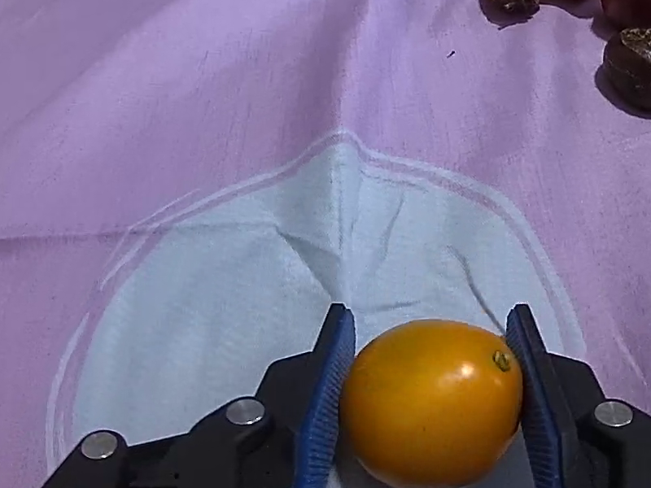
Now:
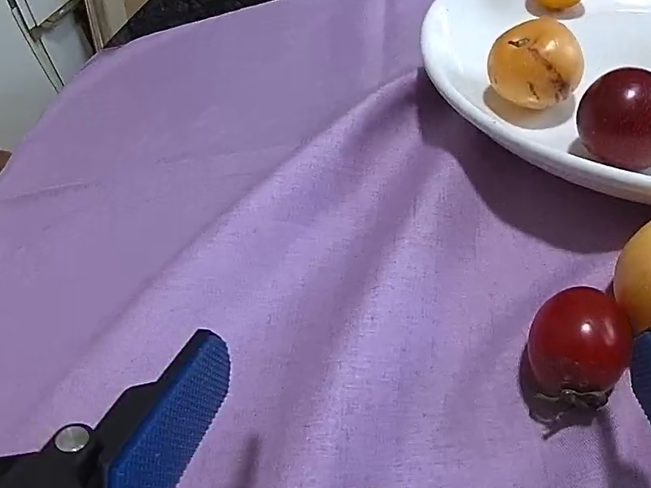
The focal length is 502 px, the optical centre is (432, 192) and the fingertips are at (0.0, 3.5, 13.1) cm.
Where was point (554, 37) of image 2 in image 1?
out of view
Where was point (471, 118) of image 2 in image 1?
out of view
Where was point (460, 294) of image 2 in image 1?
out of view
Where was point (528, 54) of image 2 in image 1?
out of view
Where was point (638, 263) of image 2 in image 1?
out of view
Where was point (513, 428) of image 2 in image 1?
[478, 23]
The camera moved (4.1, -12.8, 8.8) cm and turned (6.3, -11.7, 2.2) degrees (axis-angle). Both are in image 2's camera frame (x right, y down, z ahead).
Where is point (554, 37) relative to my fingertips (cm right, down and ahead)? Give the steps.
Same point in image 1: out of view, so can't triangulate
Depth ≈ 21.0 cm
Right of the camera ≈ 5.4 cm
Down from the camera ≈ -6.9 cm
From the fingertips = (right, down, depth) − fingertips = (5.4, -6.9, 21.0) − (0.0, 3.5, 13.1) = (5.4, -10.4, 7.9) cm
Between the fingers? no
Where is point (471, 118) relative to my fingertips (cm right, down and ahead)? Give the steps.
Same point in image 1: out of view, so can't triangulate
Depth ≈ 19.3 cm
Right of the camera = (x − centre x) × depth ÷ focal length = (471 − 432) × 19.3 ÷ 502 = 1.5 cm
Down from the camera = (y − centre y) × depth ÷ focal length = (118 − 192) × 19.3 ÷ 502 = -2.8 cm
From the fingertips = (right, down, depth) − fingertips = (1.5, -2.8, 19.3) − (0.0, 3.5, 13.1) = (1.5, -6.3, 6.2) cm
Between the fingers? no
